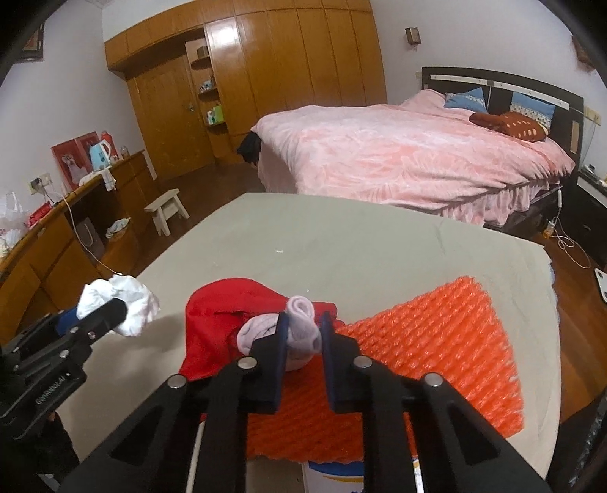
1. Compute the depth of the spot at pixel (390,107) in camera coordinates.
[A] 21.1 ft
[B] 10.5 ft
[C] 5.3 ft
[C] 5.3 ft
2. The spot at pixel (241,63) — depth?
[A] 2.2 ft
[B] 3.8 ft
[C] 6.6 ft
[C] 6.6 ft
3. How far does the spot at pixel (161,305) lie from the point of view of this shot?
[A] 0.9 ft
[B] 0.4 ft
[A] 0.9 ft
